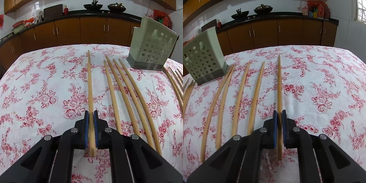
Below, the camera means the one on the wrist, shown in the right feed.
[request] What's the camera depth reading for the tablecloth @ (x=336, y=84)? (in centimeters) No need to be exact.
[reply] It's 16 cm away.
[request] For this image, determine the depth of pixel (x=235, y=108). (in centimeters) No need to be exact.
[reply] Pixel (x=235, y=108) sits about 14 cm away.
[request] From the camera, how far is pixel (x=306, y=90)? (in centimeters) No need to be exact.
[reply] 16 cm.
[request] As seen in the photo, which lies farther from the camera: pixel (x=332, y=99) or pixel (x=246, y=64)?
[reply] Farther: pixel (x=246, y=64)
[request] In this picture, how far from the camera is pixel (x=304, y=35)? (in centimeters) No need to be exact.
[reply] 112 cm or so.
[request] Which is the far one, pixel (x=257, y=41) or pixel (x=223, y=107)?
[reply] Pixel (x=257, y=41) is the farther one.
[request] Straight-line distance, the tablecloth @ (x=336, y=84) to pixel (x=235, y=108)? (in centimeters) No need to be exact.
[reply] Around 21 cm, point to point.
